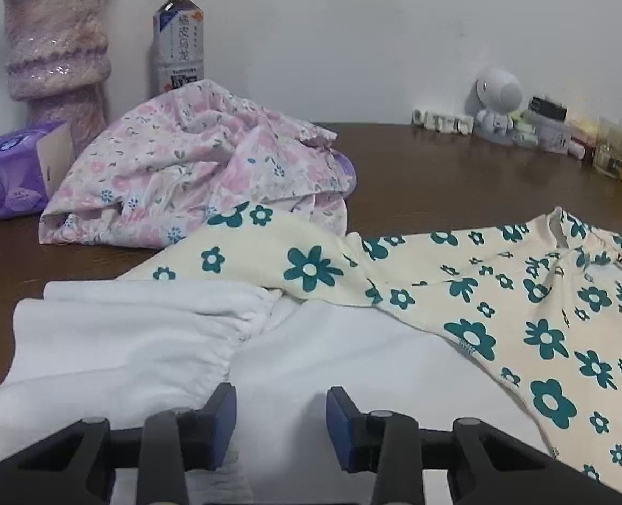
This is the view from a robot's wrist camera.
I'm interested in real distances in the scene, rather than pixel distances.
Straight-line distance, pixel (134, 73) to pixel (170, 500): 56.0cm.
Seen from the camera, of pixel (134, 73) and pixel (8, 357) the further one is pixel (134, 73).
Pixel (355, 393) lies at roughly 17.0cm from the camera.
The camera sees pixel (374, 153) at a depth of 48.6cm.
Straight-line distance, pixel (76, 407) to pixel (8, 357): 8.4cm.
